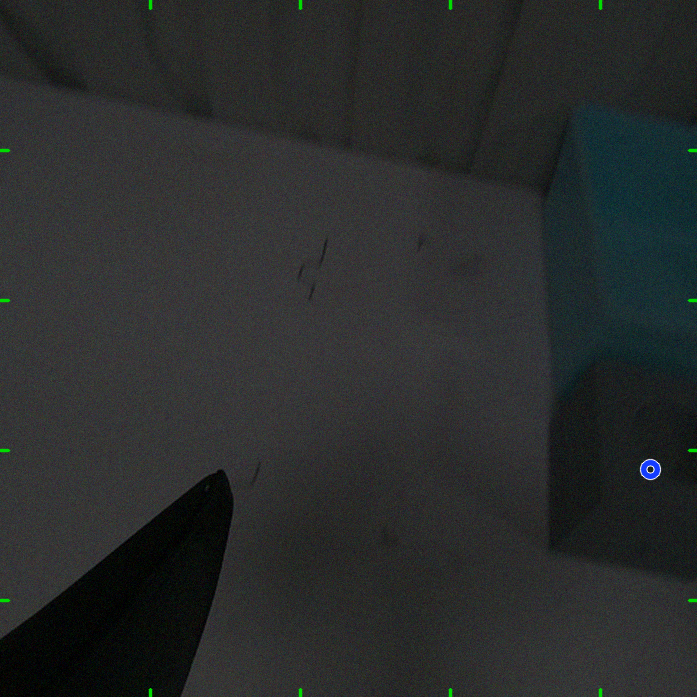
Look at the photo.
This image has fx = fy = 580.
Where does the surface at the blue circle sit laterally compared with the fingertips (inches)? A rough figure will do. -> 5 inches to the right
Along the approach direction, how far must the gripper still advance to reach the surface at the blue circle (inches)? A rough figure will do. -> 6 inches
